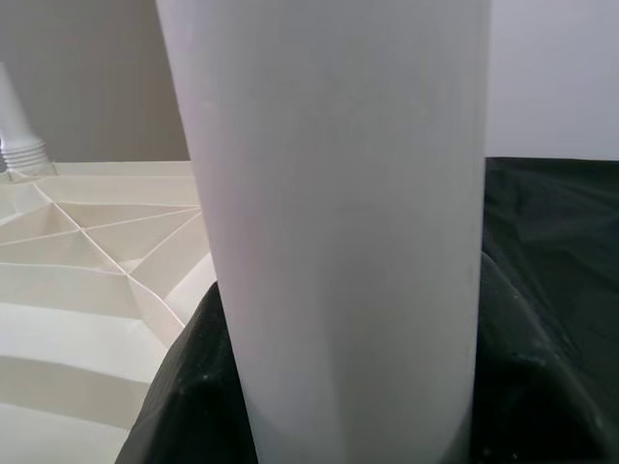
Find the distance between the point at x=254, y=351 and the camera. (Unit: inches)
2.2 inches
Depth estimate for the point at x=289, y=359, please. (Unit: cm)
5.4 centimeters
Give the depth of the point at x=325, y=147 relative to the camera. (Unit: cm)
5.1 centimeters
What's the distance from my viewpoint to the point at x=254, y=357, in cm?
5.6 centimeters
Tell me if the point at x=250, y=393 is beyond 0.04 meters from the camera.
yes
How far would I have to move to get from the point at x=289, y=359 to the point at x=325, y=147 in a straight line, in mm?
29 millimeters
